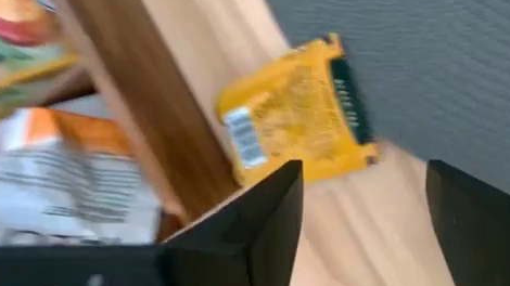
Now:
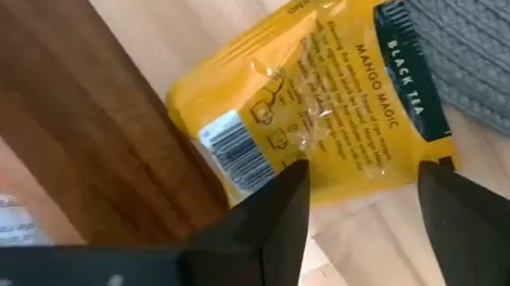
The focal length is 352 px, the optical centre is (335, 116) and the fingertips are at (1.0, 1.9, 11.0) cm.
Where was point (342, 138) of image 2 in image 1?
[307, 137]
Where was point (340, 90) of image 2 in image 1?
[308, 106]
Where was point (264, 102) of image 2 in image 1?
[264, 107]
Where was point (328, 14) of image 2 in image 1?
[303, 62]
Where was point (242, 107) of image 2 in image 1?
[251, 108]
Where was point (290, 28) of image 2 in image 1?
[282, 68]
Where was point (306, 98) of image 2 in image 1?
[288, 108]
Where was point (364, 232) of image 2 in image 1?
[324, 211]
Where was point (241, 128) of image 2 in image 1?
[247, 117]
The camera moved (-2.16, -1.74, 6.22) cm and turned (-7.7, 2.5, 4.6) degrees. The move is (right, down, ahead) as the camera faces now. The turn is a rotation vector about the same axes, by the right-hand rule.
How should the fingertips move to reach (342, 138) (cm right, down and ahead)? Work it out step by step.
Same point in image 1: (307, 137)
Lens distortion: small
Without the rotation = (307, 137) rotated by (7.7, -2.5, -4.6) degrees = (291, 92)
Disparity in x = 291 - 342 = -51 px
Pixels from centre = 291 - 335 = -44 px
Depth = (focal length * move right - pixels from centre * move ahead) / disparity = (352 * (-2.16) - (-44) * 6.22) / (-51) = (-760.32 - (-273.68)) / (-51) = -486.64 / (-51) = 9.5 cm
Right of the camera = (x - centre x) * depth / focal length = (342 - 335) * 9.5 / 352 = 0.2 cm
Down from the camera = (y - centre y) * depth / focal length = (138 - 116) * 9.5 / 352 = 0.6 cm
From the fingertips = (right, down, depth) - fingertips = (0.2, 0.6, 9.5) - (1.0, 1.9, 11.0) = (-0.8, -1.3, -1.5) cm
Between the fingers? maybe
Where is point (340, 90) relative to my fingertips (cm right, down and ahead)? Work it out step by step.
Same point in image 1: (308, 106)
Lens distortion: small
Without the rotation = (308, 106) rotated by (7.7, -2.5, -4.6) degrees = (289, 61)
Disparity in x = 289 - 340 = -51 px
Pixels from centre = 289 - 335 = -46 px
Depth = (focal length * move right - pixels from centre * move ahead) / disparity = (352 * (-2.16) - (-46) * 6.22) / (-51) = (-760.32 - (-286.12)) / (-51) = -474.2 / (-51) = 9.3 cm
Right of the camera = (x - centre x) * depth / focal length = (340 - 335) * 9.3 / 352 = 0.1 cm
Down from the camera = (y - centre y) * depth / focal length = (90 - 116) * 9.3 / 352 = -0.7 cm
From the fingertips = (right, down, depth) - fingertips = (0.1, -0.7, 9.3) - (1.0, 1.9, 11.0) = (-0.9, -2.6, -1.7) cm
Between the fingers? no
